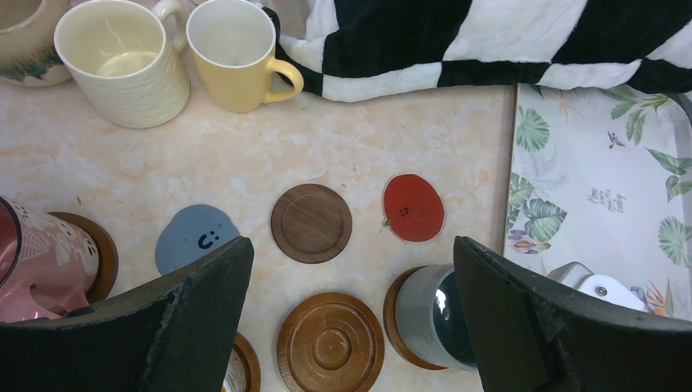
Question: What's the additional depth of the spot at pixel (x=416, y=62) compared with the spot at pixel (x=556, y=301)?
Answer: I'd say 332 millimetres.

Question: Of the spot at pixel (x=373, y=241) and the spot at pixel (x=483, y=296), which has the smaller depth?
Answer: The spot at pixel (x=483, y=296) is nearer the lens.

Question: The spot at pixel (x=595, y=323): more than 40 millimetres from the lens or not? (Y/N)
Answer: Y

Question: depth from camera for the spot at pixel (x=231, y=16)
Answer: It's about 344 millimetres away.

